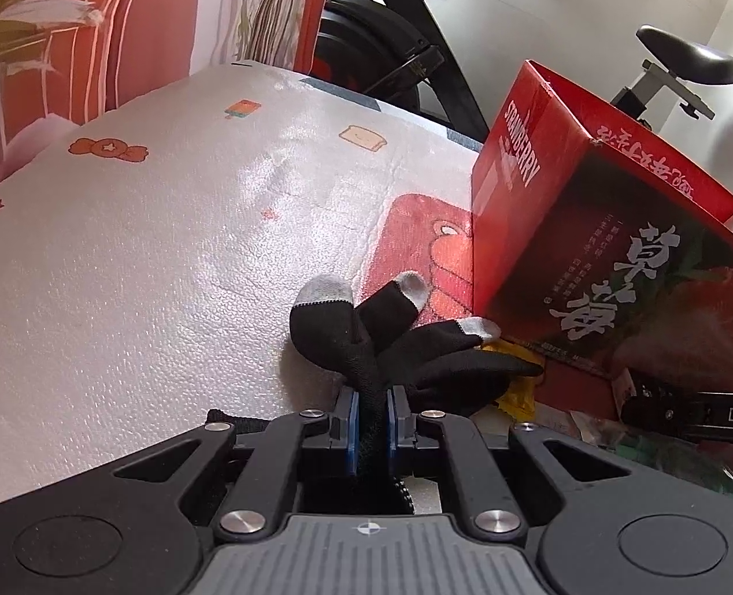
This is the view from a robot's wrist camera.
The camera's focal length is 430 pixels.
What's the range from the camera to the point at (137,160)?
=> about 25.2 cm
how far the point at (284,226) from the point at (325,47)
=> about 67.6 cm
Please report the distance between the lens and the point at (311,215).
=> about 26.9 cm
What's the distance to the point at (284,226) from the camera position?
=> about 25.3 cm
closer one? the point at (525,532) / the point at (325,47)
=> the point at (525,532)
